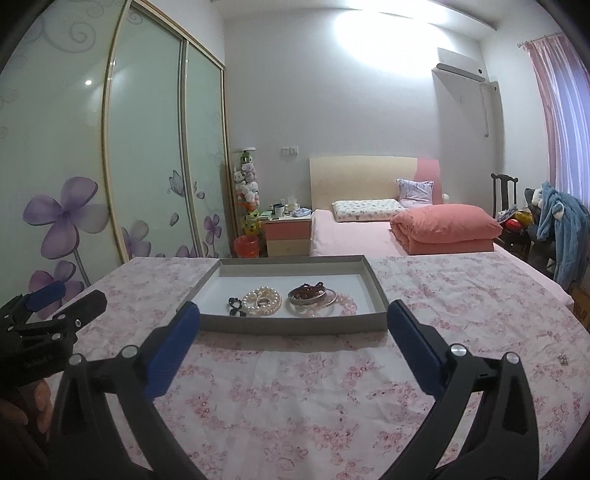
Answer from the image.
Looking through the camera, the grey tray at (295,327) is about 0.3 m away.
In the depth comparison of the surface at (198,277) and the surface at (270,191), the closer one is the surface at (198,277).
Taking depth into account, the surface at (399,240) and the grey tray at (295,327) are 1.4 m apart.
The difference in camera distance, the surface at (399,240) minus the surface at (345,422), is 1.3 m.
